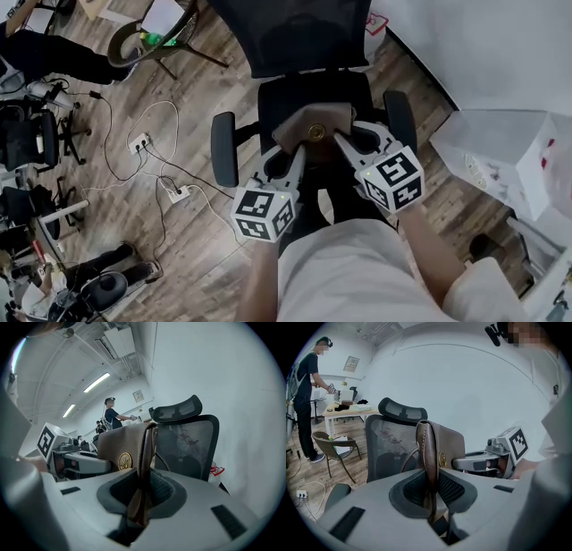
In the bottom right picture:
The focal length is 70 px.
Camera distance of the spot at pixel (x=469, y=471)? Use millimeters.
Roughly 134 mm
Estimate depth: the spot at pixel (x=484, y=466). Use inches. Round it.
Roughly 4 in
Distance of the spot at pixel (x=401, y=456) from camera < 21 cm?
No
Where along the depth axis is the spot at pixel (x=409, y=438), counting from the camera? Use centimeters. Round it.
Roughly 55 cm
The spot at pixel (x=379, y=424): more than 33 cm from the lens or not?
Yes
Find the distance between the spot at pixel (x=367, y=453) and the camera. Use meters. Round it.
Roughly 0.35 m
